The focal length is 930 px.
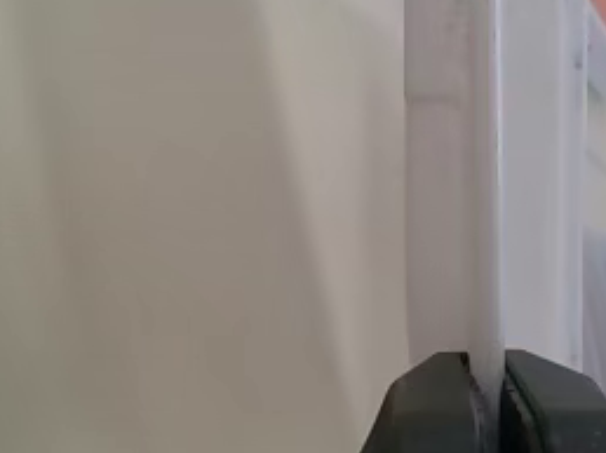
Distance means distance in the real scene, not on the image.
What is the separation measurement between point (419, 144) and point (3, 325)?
0.238ft

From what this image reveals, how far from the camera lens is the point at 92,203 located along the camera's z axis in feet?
0.54

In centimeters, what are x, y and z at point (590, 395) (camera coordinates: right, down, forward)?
(2.5, 1.5, 7.8)

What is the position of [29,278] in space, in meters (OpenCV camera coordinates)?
(-0.042, 0.008, 0.147)

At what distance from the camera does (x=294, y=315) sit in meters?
0.20

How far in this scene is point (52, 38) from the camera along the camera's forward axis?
0.563ft

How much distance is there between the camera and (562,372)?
0.08 metres

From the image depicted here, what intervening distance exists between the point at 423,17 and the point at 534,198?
23 millimetres

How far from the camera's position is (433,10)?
0.328 feet

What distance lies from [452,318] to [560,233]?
2.1 centimetres

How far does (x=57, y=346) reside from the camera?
5.74 inches

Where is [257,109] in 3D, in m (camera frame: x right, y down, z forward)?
(-0.010, -0.027, 0.219)

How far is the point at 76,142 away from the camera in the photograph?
0.17 m

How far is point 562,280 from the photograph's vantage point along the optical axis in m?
0.10

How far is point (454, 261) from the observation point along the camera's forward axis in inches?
3.62
